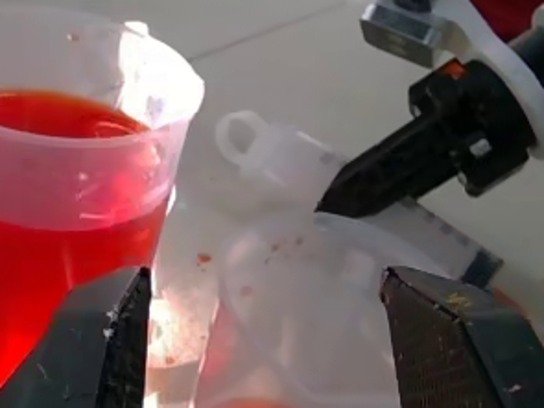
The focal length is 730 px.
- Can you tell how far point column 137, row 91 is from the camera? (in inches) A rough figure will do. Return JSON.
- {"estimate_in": 11}
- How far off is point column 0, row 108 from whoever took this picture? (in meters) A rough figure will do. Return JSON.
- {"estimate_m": 0.26}
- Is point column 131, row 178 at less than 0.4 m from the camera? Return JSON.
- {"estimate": true}
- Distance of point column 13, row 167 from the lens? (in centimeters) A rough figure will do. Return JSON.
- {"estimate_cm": 21}
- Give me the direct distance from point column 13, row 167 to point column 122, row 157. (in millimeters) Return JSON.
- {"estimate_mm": 32}
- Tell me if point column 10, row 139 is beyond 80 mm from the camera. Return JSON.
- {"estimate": true}
